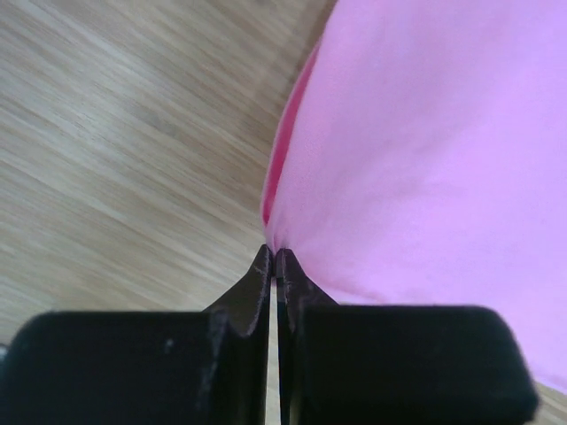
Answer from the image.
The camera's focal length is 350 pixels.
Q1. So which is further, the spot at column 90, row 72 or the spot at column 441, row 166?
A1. the spot at column 441, row 166

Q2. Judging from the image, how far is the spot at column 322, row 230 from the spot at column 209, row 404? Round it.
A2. 0.15 m

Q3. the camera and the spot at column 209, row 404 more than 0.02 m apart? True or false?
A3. true

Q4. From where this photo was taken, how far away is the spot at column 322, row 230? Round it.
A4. 0.18 m

